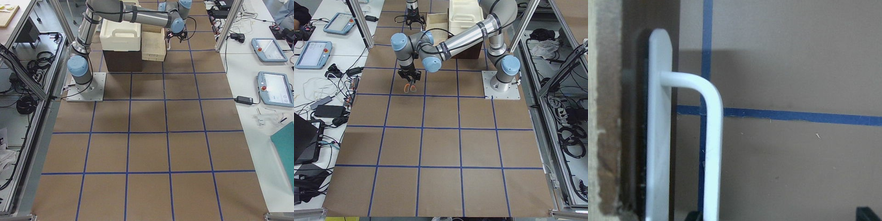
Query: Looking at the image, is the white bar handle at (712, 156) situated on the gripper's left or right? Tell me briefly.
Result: The white bar handle at (712, 156)? left.
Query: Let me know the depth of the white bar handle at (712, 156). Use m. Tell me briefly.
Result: Maybe 0.129 metres.
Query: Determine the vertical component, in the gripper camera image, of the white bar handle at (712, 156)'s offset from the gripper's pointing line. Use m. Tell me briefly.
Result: That's 0.044 metres up, gripper frame.
